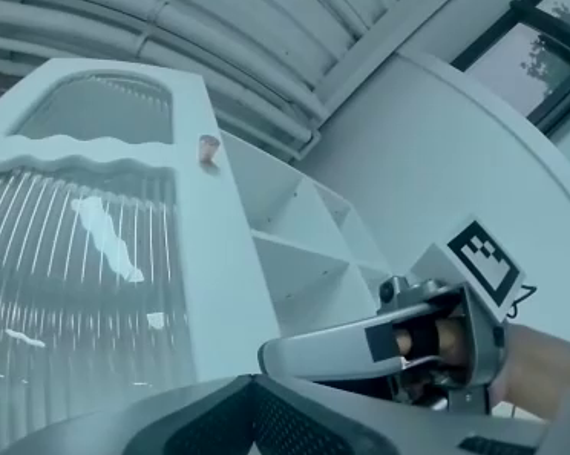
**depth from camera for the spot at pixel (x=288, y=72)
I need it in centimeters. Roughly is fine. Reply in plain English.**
From the viewpoint of this photo, the spot at pixel (x=288, y=72) is 137 centimeters away.

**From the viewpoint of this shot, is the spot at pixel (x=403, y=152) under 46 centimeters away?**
No.

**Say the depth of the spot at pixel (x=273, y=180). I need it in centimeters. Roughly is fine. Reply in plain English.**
The camera is separated from the spot at pixel (x=273, y=180) by 68 centimeters.

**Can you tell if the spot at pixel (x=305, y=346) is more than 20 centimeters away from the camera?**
No.

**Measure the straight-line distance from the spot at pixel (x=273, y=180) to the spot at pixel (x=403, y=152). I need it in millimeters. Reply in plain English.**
A string stretched from the spot at pixel (x=273, y=180) to the spot at pixel (x=403, y=152) would measure 814 millimeters.

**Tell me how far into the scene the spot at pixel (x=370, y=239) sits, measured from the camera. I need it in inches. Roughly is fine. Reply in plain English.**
From the viewpoint of this photo, the spot at pixel (x=370, y=239) is 32 inches away.

